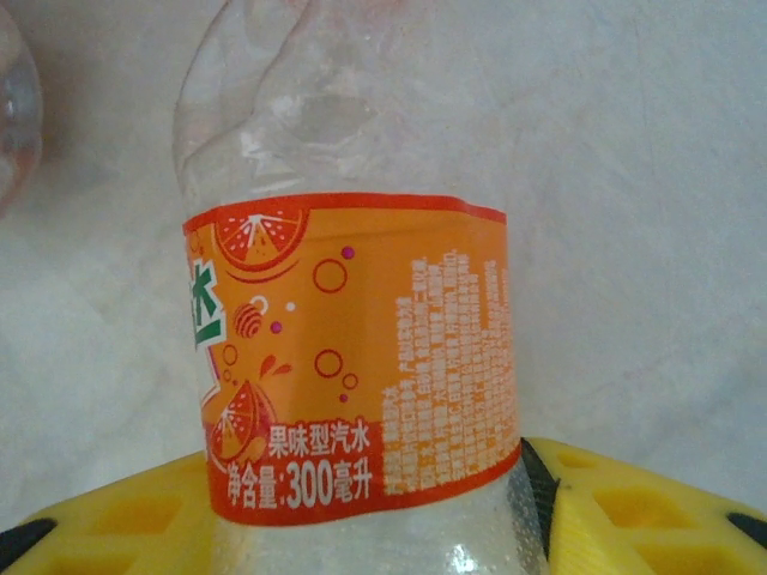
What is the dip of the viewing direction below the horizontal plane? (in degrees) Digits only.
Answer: 85
